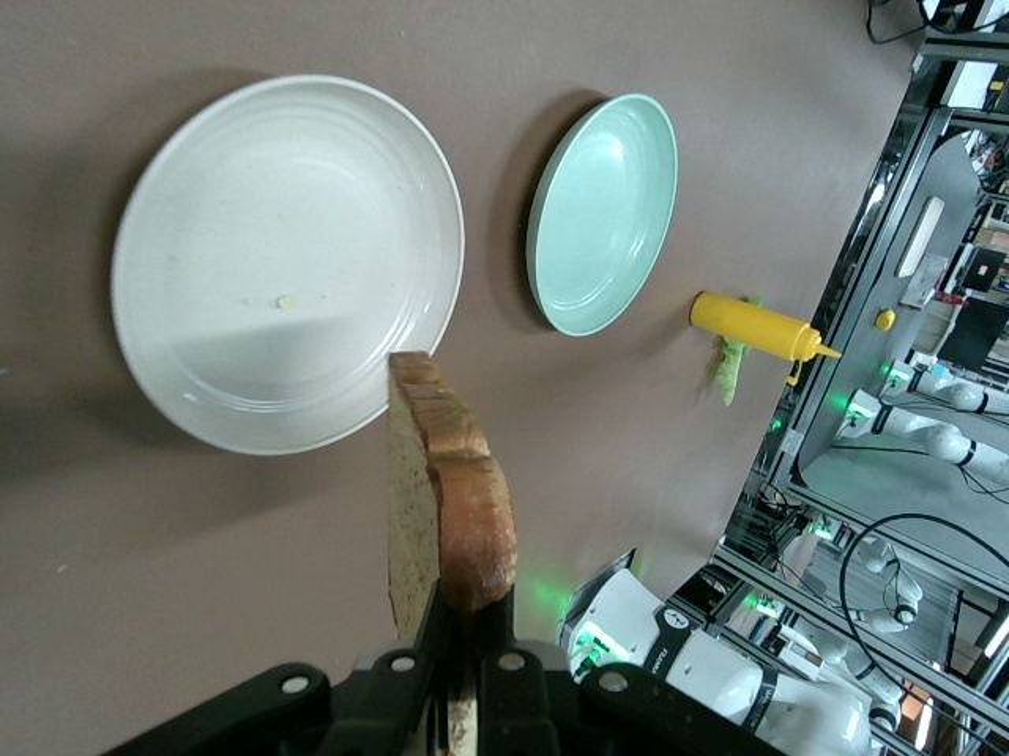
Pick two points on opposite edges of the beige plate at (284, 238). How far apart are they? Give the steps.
Physical span ≈ 19.7 cm
Edge pixels: (161, 411), (411, 115)
Apparent span = √((411 - 161)² + (411 - 115)²) = 387 px
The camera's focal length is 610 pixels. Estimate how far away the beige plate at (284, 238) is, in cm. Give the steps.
Distance from the camera = focal length × physical span / apparent span = 610 × 19.7 / 387 = 31.1 cm
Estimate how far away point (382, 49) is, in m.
0.325
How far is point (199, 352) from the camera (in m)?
0.307
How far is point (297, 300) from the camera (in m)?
0.339
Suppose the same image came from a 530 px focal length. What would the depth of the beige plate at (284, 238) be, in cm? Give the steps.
Distance from the camera = focal length × physical span / apparent span = 530 × 19.7 / 387 = 27.0 cm
